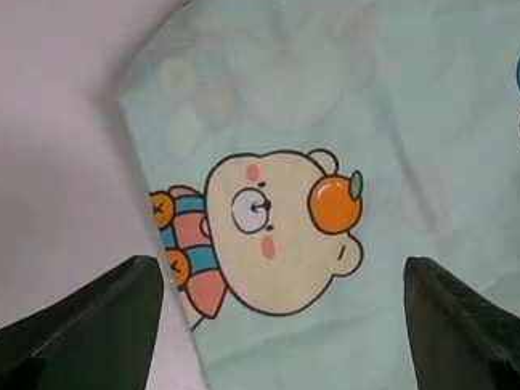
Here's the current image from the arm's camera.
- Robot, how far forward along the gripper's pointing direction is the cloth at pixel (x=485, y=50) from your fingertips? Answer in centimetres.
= 13.7
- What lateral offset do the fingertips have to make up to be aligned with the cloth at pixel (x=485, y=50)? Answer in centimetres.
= 8.5 right
